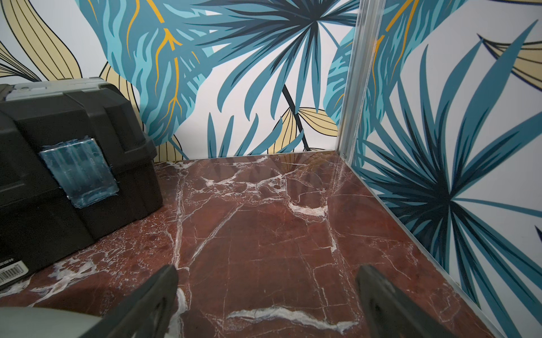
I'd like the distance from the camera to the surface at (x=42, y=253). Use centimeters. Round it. About 23 centimeters.
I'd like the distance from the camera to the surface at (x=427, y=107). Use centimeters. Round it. About 29 centimeters.
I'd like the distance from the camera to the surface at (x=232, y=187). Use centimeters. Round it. About 37 centimeters.
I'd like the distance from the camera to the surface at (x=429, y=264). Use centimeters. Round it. About 24 centimeters.
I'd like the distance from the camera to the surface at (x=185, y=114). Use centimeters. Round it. About 45 centimeters.
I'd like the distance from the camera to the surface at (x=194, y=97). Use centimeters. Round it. About 44 centimeters.
